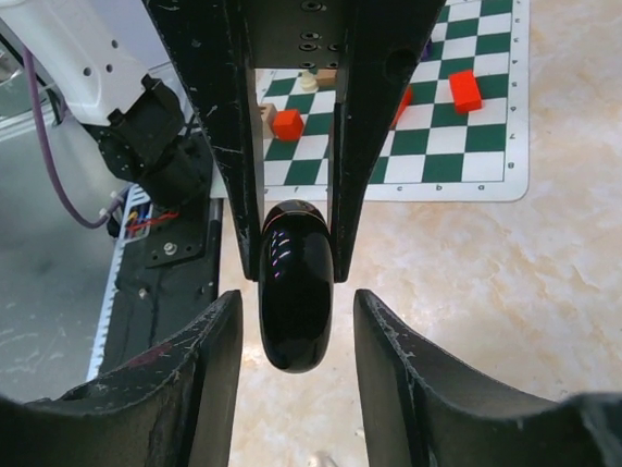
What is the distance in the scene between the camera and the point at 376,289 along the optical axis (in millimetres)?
405

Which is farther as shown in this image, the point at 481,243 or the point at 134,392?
the point at 481,243

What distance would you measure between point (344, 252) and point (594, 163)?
35.0 cm

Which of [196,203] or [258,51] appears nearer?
[258,51]

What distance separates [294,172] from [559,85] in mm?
284

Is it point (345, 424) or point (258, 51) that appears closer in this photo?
point (258, 51)

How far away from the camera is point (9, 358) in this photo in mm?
491

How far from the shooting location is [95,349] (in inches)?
18.13

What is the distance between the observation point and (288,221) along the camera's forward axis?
139 mm

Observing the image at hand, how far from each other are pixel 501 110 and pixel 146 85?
347 millimetres

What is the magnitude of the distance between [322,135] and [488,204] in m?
0.207

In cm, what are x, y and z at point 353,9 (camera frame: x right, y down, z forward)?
(1.0, -5.2, 10.9)

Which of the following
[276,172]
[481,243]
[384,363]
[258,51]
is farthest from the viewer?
[276,172]

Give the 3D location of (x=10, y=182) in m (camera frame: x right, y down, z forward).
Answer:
(-0.452, -0.077, 0.702)

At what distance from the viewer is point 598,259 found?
0.356 meters

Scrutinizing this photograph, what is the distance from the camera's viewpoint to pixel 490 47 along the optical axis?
1.741 ft

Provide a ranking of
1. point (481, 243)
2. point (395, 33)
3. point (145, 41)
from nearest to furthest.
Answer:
point (395, 33)
point (481, 243)
point (145, 41)

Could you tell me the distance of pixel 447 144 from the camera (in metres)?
0.470

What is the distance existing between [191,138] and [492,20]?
394 millimetres

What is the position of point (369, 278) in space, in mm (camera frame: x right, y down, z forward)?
(51, 39, 413)

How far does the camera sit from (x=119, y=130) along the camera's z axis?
0.421 m

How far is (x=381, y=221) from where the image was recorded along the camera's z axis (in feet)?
1.456

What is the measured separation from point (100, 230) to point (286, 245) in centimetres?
49.7
